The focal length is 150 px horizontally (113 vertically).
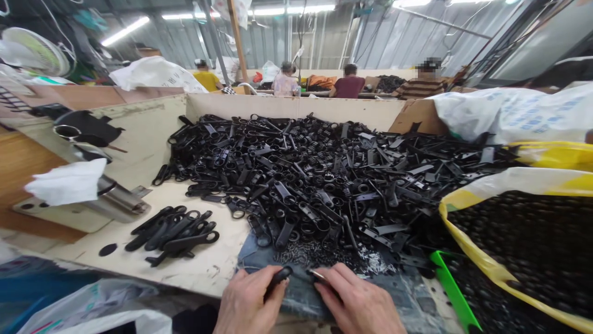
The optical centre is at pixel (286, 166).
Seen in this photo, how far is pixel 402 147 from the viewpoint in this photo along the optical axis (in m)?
0.49

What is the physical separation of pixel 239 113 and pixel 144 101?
265 millimetres

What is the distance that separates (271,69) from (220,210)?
9.855 feet

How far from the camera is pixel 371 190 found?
373 millimetres

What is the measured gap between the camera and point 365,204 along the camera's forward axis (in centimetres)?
36.8

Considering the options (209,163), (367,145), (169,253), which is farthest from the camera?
(209,163)

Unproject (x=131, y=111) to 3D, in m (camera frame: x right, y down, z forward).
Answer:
(-0.408, -0.192, 0.386)

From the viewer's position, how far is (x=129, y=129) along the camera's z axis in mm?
391

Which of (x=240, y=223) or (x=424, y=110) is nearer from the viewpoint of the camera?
(x=240, y=223)

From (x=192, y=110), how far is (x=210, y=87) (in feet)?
6.84

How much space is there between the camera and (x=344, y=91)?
6.404 feet

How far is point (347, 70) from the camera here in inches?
71.83

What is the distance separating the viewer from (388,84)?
233.2cm

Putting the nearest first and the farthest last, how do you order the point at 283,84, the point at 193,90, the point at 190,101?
the point at 190,101, the point at 193,90, the point at 283,84

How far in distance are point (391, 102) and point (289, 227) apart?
0.57m

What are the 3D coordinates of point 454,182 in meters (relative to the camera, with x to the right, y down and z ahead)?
(0.429, 0.056, 0.370)

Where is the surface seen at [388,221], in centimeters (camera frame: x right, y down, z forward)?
(24.7, 17.7, 35.1)

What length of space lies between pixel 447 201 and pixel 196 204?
606mm

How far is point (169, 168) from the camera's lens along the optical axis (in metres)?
0.52

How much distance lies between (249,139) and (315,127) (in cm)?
23.3

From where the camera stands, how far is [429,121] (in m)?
0.48

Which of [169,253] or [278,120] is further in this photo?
[278,120]

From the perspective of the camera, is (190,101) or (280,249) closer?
(280,249)
